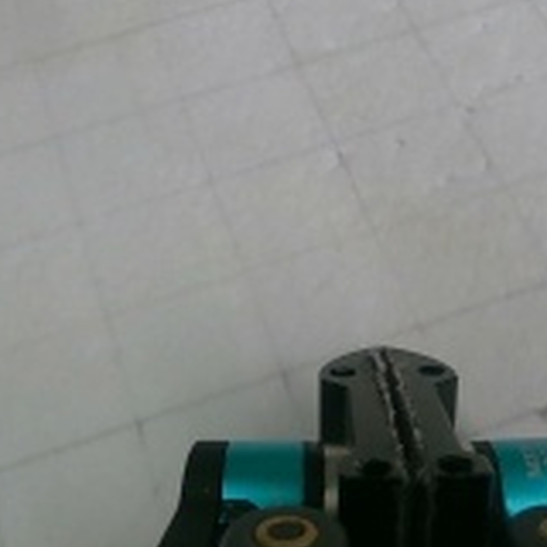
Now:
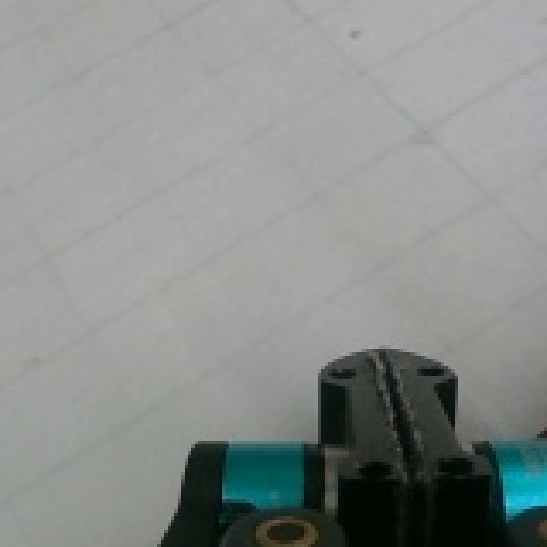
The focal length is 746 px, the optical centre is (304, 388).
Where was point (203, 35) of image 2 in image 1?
out of view
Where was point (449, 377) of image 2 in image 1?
on the gripper
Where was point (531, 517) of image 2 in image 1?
on the gripper
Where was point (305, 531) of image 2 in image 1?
on the gripper
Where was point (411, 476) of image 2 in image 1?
on the gripper
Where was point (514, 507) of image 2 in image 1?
on the gripper
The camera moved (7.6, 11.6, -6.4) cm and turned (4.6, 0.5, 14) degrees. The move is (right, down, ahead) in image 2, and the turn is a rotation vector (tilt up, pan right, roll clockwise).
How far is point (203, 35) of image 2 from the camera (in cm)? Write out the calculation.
In image 1: out of view, so can't triangulate
Estimated depth ≈ 15.6 cm
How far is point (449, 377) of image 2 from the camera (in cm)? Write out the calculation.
In image 1: it moves with the camera, so can't triangulate
Estimated depth ≈ 8.7 cm
